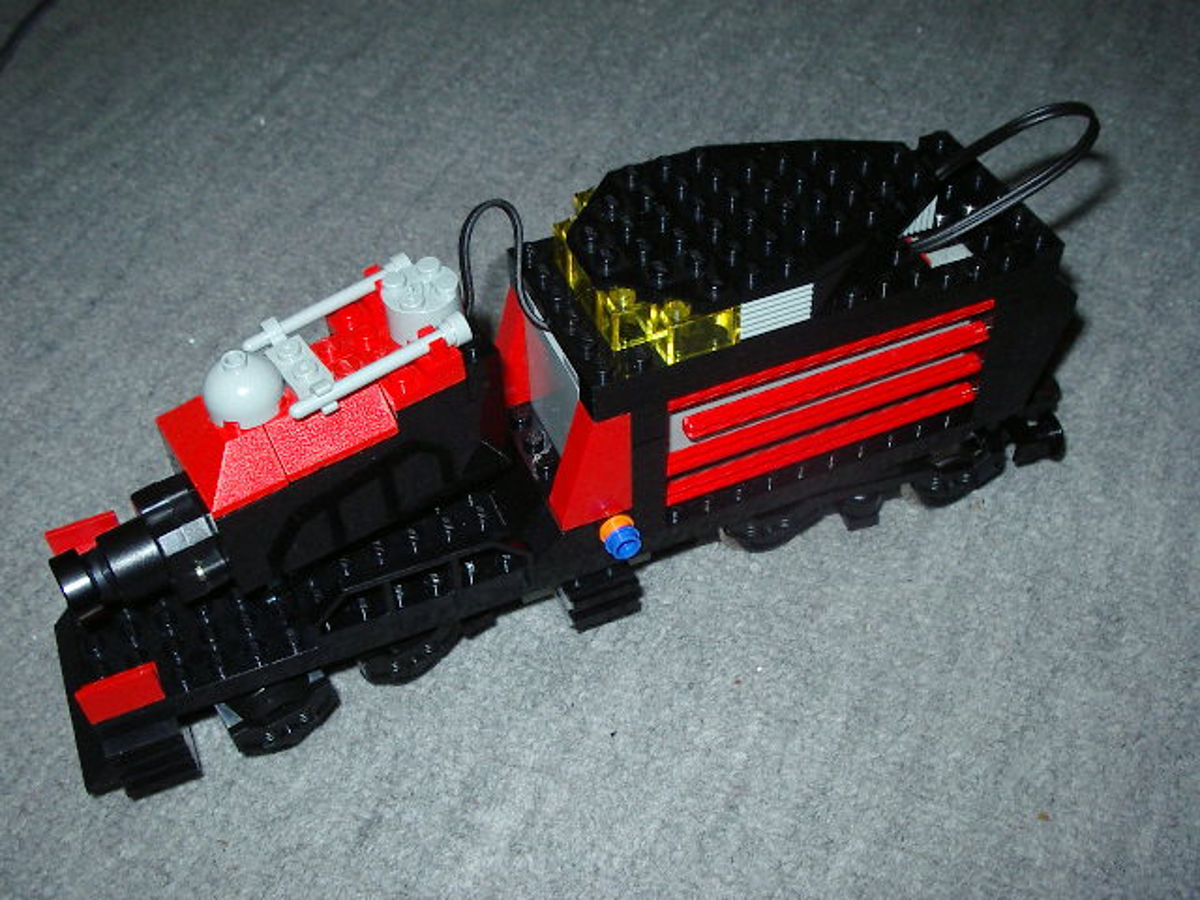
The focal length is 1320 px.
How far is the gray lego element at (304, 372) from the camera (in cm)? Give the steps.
Opposite edges: (290, 336), (323, 412)
Physical size ~ 1.7 cm
Size in the image = sqrt((323 - 290)**2 + (412 - 336)**2) = 83 px
Distance = focal length * physical size / size in the image = 1320 * 1.7 / 83 = 27.0 cm
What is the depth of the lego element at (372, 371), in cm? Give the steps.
Opposite edges: (296, 419), (468, 324)
Physical size ~ 3.9 cm
Size in the image = sqrt((468 - 296)**2 + (419 - 324)**2) = 196 px
Distance = focal length * physical size / size in the image = 1320 * 3.9 / 196 = 26.3 cm
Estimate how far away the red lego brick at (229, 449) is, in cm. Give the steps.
Opposite edges: (194, 397), (251, 503)
Physical size ~ 2.4 cm
Size in the image = sqrt((251 - 194)**2 + (503 - 397)**2) = 120 px
Distance = focal length * physical size / size in the image = 1320 * 2.4 / 120 = 26.4 cm
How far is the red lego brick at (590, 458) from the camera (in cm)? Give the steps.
Opposite edges: (612, 417), (584, 525)
Physical size ~ 2.3 cm
Size in the image = sqrt((612 - 584)**2 + (525 - 417)**2) = 112 px
Distance = focal length * physical size / size in the image = 1320 * 2.3 / 112 = 27.1 cm
